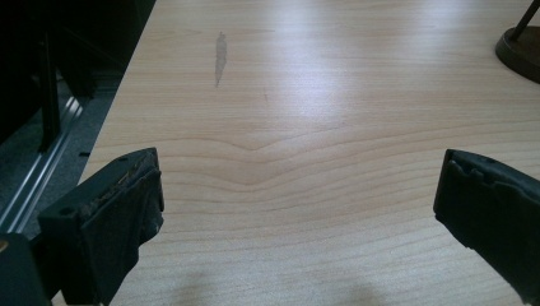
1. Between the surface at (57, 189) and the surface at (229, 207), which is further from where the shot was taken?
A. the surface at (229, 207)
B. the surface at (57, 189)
B
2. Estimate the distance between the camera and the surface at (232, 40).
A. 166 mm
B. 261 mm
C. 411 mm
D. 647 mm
B
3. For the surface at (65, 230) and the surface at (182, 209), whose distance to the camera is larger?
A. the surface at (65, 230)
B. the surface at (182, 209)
B
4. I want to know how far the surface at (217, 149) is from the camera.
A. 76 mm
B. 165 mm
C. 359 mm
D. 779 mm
B
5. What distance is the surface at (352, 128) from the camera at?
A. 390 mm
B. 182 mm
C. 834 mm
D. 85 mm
B
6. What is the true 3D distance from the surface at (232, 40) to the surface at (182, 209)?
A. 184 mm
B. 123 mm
A
